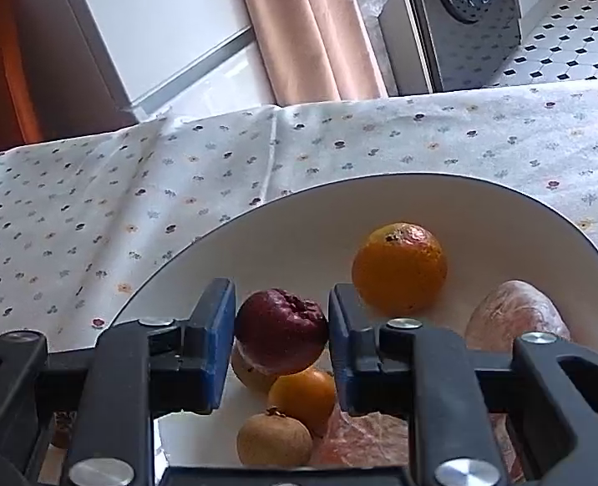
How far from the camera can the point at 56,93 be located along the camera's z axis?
1.125 meters

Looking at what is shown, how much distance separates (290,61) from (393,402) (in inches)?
47.22

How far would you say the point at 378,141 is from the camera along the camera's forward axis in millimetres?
396

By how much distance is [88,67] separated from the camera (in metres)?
1.019

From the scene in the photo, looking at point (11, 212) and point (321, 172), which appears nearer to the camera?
point (321, 172)

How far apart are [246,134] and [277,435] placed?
29.6 centimetres

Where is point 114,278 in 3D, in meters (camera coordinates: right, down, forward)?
(-0.106, 0.022, 0.351)

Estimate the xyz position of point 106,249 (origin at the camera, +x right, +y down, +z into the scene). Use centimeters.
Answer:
(-11.9, 0.6, 37.5)

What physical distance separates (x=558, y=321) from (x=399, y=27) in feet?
4.916

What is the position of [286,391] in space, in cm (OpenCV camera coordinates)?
(-0.4, 5.5, 22.6)

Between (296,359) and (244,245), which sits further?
(244,245)

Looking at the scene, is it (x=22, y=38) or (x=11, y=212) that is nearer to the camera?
(x=11, y=212)

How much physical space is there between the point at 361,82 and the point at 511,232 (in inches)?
45.09

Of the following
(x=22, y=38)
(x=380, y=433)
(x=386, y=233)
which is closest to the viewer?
(x=380, y=433)

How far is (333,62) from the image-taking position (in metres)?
1.273

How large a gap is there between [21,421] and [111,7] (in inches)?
39.77

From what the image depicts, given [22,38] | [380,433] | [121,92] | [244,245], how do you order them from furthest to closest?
[22,38], [121,92], [244,245], [380,433]

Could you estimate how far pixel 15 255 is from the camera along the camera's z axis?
42.1 cm

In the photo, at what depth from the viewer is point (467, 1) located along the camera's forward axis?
1688mm

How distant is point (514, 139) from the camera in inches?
13.82

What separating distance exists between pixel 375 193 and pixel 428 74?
1475 millimetres

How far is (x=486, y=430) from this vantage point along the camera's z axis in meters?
0.070

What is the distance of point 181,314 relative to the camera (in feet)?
0.916
